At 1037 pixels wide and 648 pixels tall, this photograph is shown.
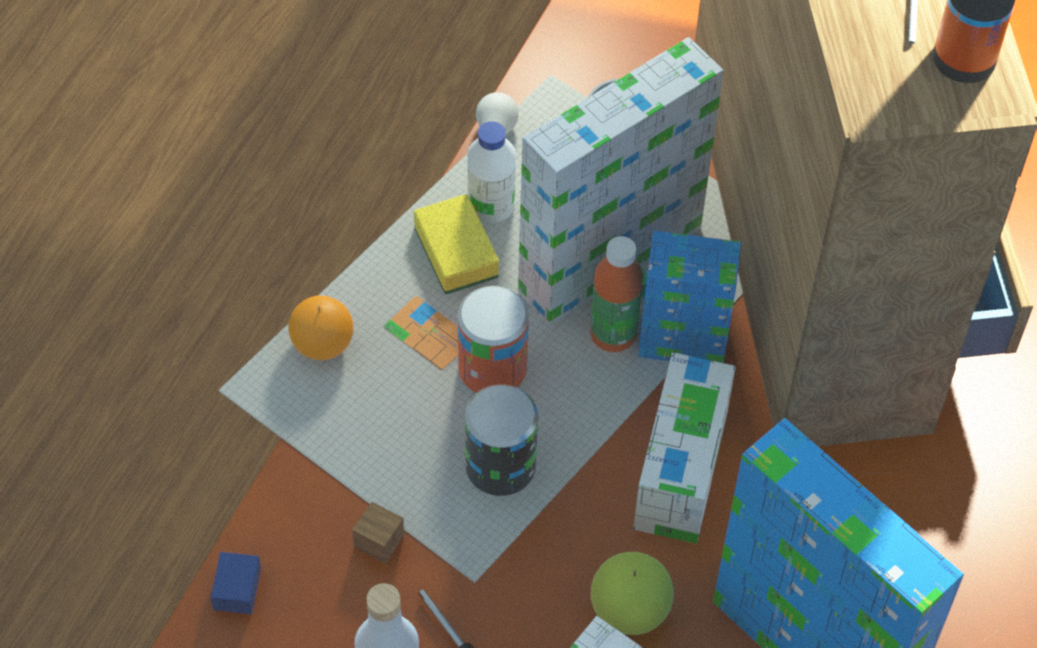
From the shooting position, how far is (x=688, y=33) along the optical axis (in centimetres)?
271.9

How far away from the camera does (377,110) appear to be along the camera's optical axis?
11.907 feet

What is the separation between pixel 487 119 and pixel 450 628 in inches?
24.57

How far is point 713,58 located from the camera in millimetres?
2543

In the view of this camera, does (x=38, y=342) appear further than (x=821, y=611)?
Yes

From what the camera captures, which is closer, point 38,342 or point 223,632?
point 223,632

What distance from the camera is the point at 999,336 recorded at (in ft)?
7.583

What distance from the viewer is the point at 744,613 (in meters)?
2.264

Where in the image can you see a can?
(492,338)

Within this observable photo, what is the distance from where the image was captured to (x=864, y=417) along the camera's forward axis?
237.3cm

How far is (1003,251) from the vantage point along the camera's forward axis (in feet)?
7.571

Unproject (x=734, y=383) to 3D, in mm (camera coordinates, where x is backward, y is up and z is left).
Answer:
(-2453, -64, -232)

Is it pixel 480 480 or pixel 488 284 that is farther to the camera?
pixel 488 284

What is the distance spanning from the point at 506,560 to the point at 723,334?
33.3cm

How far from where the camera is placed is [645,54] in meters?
2.701

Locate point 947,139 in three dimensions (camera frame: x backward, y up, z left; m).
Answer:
(-1.978, 0.160, -0.373)

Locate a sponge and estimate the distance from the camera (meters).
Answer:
(456, 244), 2.503 meters

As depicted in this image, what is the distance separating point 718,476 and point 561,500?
0.168 m

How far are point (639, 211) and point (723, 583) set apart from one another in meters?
0.422
